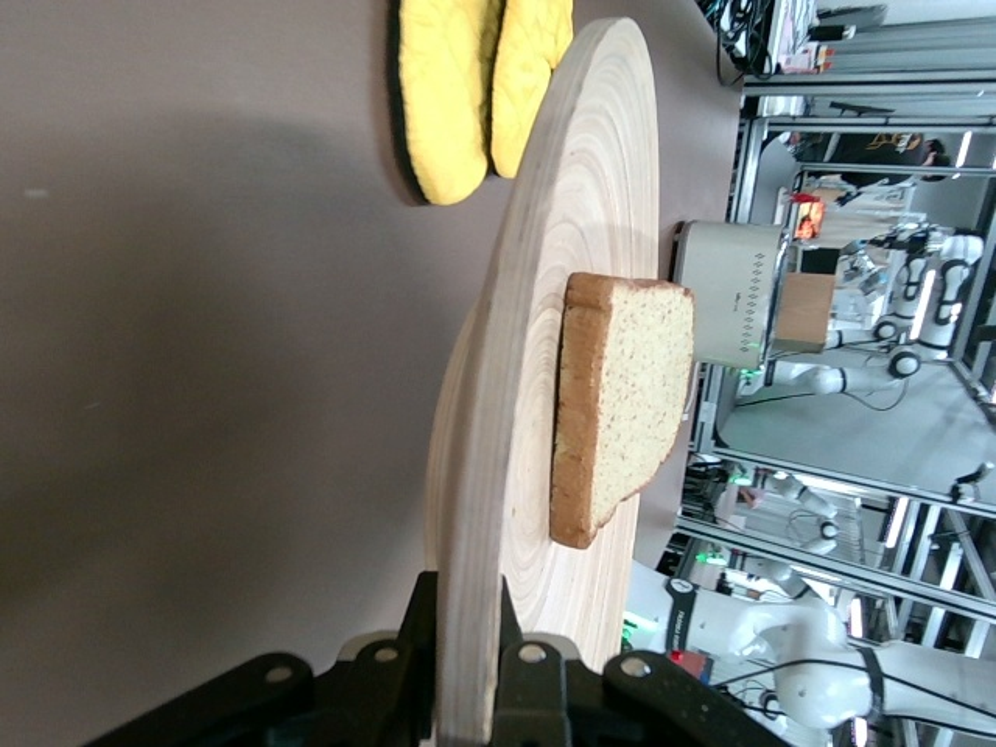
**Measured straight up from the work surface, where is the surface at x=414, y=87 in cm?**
1.6 centimetres

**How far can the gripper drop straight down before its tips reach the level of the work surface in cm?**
16.0 centimetres

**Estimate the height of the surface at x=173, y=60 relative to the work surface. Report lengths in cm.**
0.0 centimetres

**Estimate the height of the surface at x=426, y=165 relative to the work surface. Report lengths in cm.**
1.5 centimetres

